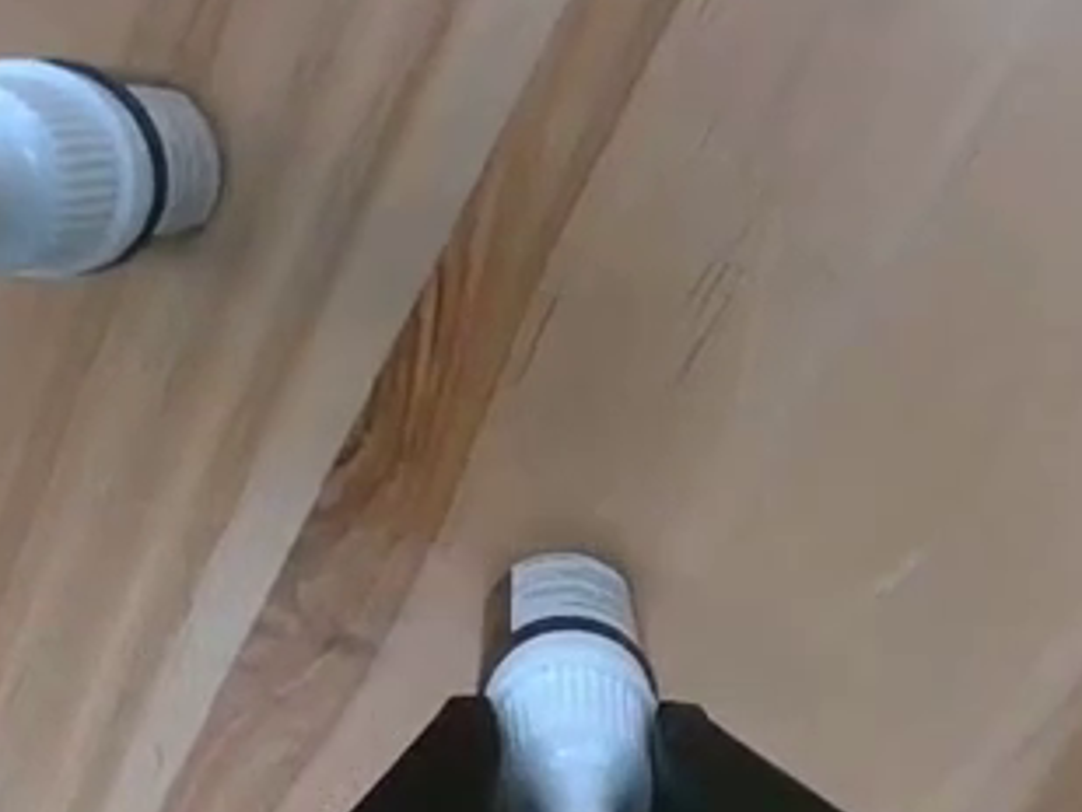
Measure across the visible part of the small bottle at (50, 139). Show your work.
Physical size ≈ 1.8 cm
Opposite edges: (50, 61), (50, 278)
Size in pixels = 278 − 61 = 217 px
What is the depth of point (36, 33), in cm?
11.9
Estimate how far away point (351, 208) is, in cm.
12.5
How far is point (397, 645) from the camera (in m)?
0.144
